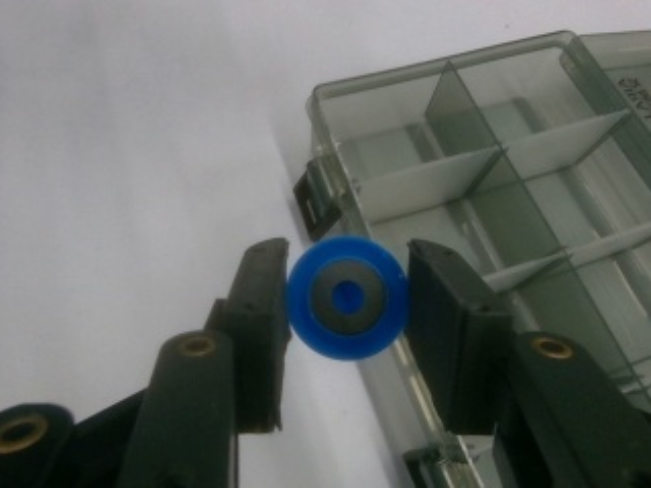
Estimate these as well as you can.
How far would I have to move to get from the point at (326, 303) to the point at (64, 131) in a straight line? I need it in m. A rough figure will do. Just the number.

0.19

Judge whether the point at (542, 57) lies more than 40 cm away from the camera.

no

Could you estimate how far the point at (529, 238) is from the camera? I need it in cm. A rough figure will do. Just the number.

18

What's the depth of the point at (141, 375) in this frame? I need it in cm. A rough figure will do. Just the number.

17

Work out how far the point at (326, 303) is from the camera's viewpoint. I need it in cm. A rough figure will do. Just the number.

9

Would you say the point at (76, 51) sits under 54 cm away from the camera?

yes

